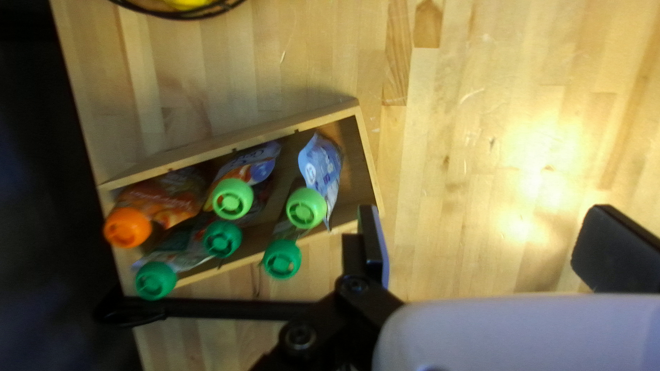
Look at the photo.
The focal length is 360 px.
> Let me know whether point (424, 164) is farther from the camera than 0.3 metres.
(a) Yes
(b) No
a
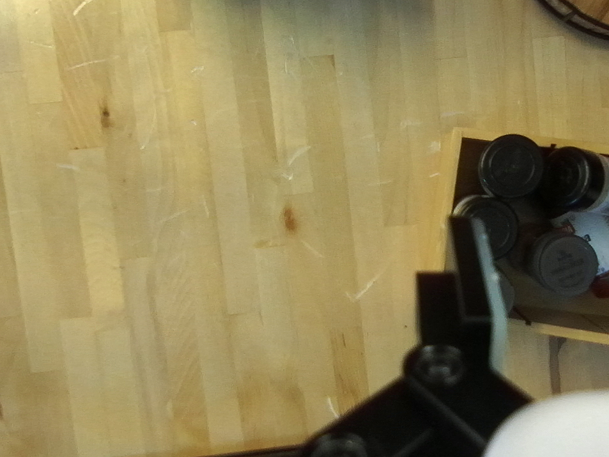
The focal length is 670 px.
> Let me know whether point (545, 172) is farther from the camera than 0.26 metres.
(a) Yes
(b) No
a
